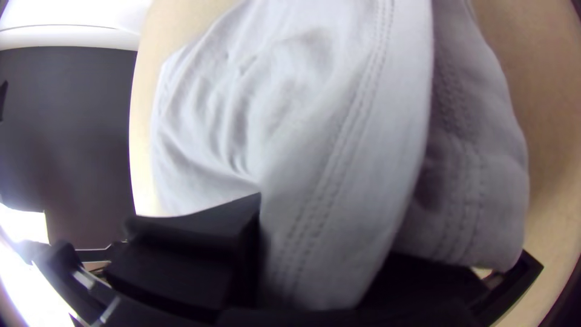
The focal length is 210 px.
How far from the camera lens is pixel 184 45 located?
0.735 ft

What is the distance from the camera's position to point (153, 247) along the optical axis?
3.6 cm

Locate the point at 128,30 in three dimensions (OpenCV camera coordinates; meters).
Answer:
(-0.727, -0.485, 0.627)

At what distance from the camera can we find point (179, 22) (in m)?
0.253

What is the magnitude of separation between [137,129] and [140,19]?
1.528 ft

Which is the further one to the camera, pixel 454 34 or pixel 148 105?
pixel 148 105

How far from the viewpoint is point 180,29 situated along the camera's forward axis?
0.248 m

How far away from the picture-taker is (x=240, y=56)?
0.152 metres

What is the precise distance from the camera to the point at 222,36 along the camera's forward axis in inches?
6.47

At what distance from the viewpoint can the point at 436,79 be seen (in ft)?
0.238

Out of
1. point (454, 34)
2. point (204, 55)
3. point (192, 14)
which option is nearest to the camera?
point (454, 34)

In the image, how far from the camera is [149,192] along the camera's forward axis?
0.370 m

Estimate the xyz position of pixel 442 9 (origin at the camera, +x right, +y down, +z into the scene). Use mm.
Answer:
(80, -67, 70)

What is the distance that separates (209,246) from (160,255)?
14 mm

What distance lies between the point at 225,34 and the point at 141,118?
348mm

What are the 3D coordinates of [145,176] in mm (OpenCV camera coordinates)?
(-323, 86, 380)

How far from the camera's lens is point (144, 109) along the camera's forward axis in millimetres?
361

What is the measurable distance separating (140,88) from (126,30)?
1.885 ft

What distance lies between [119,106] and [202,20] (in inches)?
60.57

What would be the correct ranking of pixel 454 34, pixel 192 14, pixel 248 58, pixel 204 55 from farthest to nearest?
pixel 192 14, pixel 204 55, pixel 248 58, pixel 454 34

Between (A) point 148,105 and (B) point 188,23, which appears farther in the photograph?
(A) point 148,105

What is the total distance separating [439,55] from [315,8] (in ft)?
0.259

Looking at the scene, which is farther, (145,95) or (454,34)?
(145,95)
